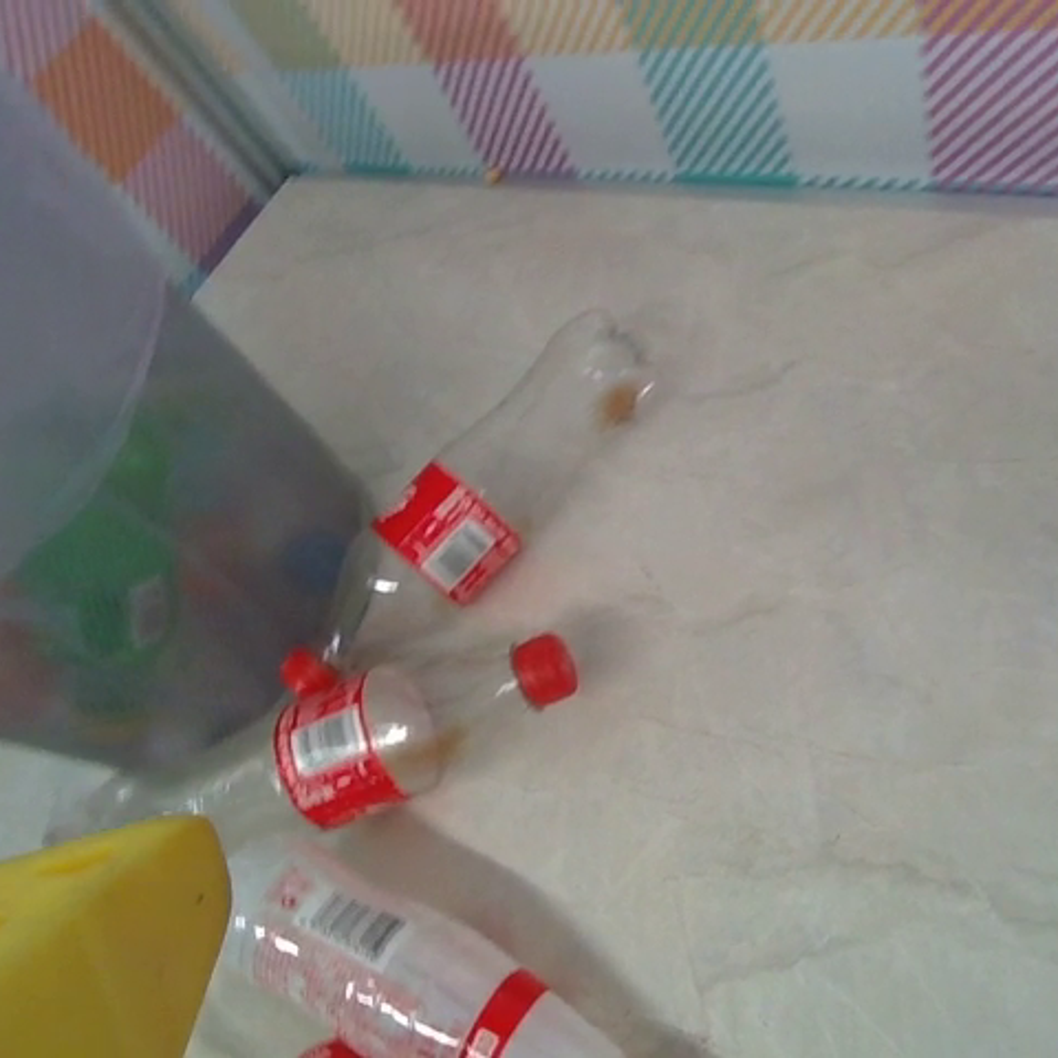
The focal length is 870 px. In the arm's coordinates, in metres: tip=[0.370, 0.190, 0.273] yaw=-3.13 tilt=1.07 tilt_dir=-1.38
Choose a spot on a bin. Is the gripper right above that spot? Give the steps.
Bin: pixel (56, 397)
Going straight down, the gripper lands at: (883, 1024)
Gap right in the image ≈ -0.232 m
Gap up in the image ≈ 0.181 m
Image right, in the arm's axes = (cos(yaw), sin(yaw)) = (cos(-3.13), sin(-3.13)) = (-1.000, -0.012)
Image up, in the arm's axes = (-sin(yaw), cos(yaw)) = (0.012, -1.000)
Move = gap right × image right + gap up × image up = -0.232 × (-1.000, -0.012) + 0.181 × (0.012, -1.000) = (0.234, -0.178) m
New position = tip + move = (0.370, 0.190) + (0.234, -0.178) = (0.604, 0.012) m
Distance to move = √(0.234² + (-0.178)²) = 0.294 m
Lined up (within 0.02 m)? 0.294 ≥ 0.02, so no
